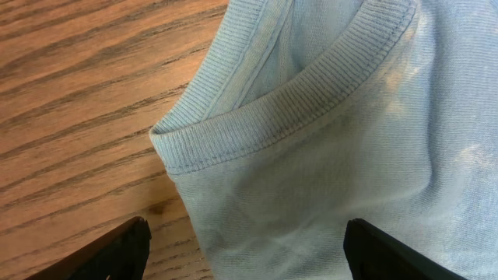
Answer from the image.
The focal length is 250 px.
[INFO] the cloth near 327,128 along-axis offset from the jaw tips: 2 centimeters
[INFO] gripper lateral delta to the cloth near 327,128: Right by 3 centimeters
